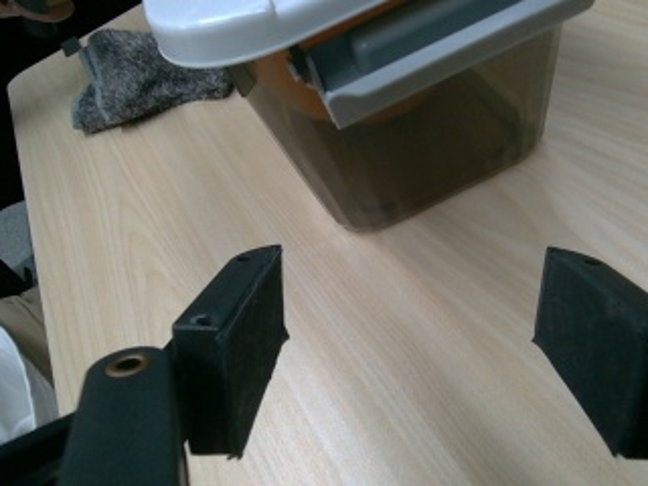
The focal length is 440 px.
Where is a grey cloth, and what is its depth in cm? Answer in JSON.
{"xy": [140, 86], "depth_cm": 35.6}
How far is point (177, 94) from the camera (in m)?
0.368
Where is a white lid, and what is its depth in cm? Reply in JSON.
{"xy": [211, 33], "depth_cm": 12.1}
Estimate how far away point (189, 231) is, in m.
0.278
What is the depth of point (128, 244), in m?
0.288
